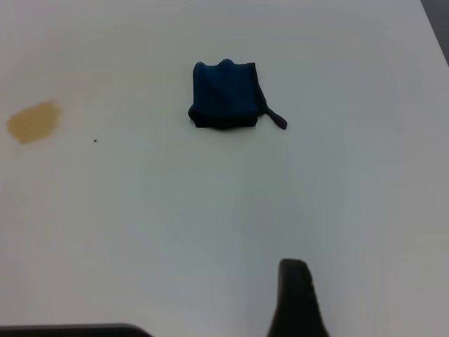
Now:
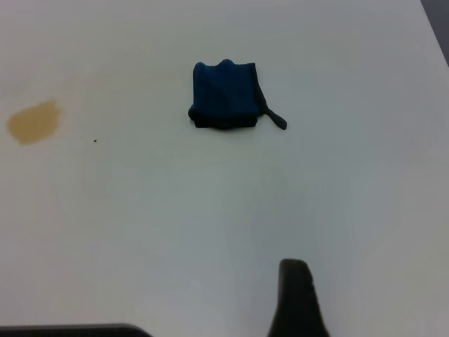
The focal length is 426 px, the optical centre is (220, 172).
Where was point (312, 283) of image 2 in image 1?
[312, 283]
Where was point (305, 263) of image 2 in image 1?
[304, 263]
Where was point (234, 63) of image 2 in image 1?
[234, 63]
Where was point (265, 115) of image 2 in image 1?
[265, 115]
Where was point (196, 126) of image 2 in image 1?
[196, 126]
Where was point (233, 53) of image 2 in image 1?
[233, 53]
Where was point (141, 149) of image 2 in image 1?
[141, 149]
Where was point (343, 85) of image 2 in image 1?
[343, 85]
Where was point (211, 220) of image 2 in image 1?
[211, 220]
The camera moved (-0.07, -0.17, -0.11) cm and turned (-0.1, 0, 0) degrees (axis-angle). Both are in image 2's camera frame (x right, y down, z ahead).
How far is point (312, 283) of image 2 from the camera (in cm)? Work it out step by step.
Match in image 1: (312, 283)
Lens distortion: small
With the camera's turn undone = (312, 283) rotated by (0.1, 0, 0) degrees = (312, 282)
Parallax in y = 282 - 283 = -1 px, too small to triangulate
Depth ≈ 47.3 cm
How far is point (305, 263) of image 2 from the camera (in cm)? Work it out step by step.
Match in image 1: (304, 263)
Lens distortion: small
With the camera's turn undone = (304, 263) rotated by (0.1, 0, 0) degrees = (304, 262)
Parallax in x = 304 - 305 = -1 px, too small to triangulate
Depth ≈ 48.4 cm
